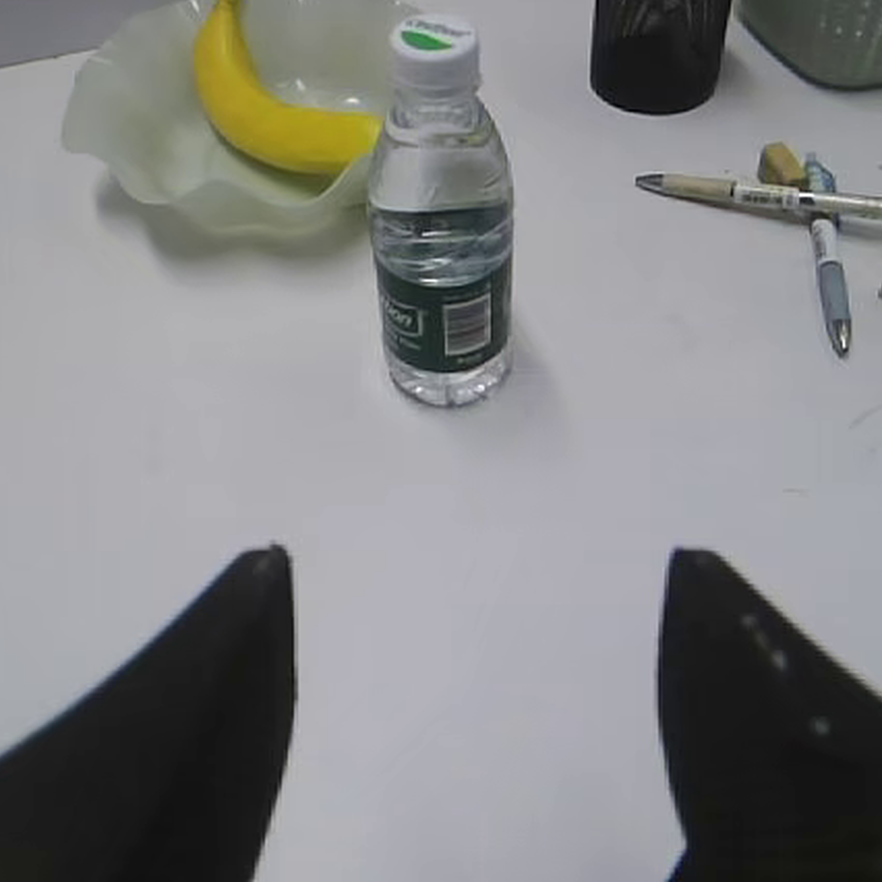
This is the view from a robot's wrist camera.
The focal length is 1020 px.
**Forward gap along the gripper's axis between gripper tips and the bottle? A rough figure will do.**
11 in

